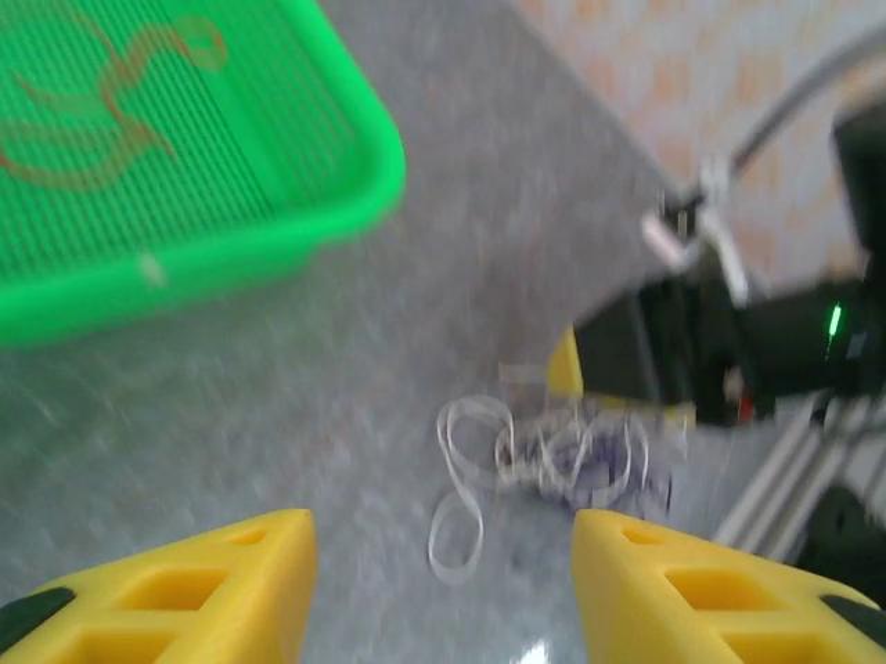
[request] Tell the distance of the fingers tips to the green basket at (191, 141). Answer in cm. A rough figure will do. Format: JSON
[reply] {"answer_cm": 36}
